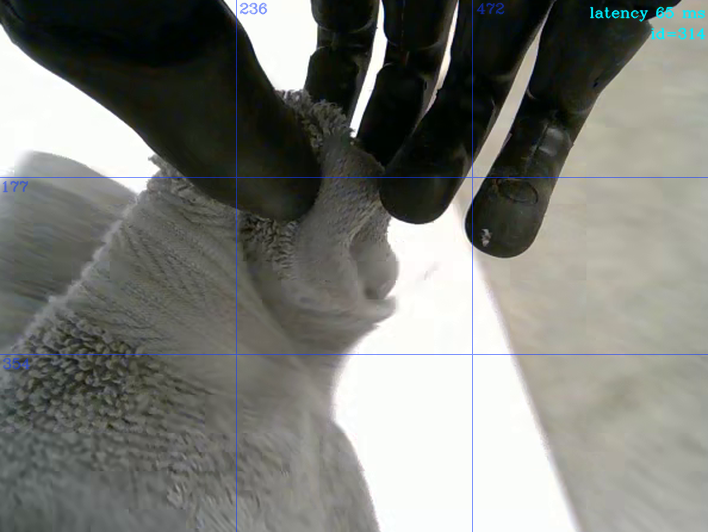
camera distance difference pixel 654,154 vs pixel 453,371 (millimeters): 105
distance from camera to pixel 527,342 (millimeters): 641
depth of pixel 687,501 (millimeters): 490
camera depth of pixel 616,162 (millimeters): 627
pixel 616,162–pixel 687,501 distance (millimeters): 408
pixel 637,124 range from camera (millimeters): 622
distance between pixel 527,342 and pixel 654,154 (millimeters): 294
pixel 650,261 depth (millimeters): 570
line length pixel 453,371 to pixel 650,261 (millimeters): 293
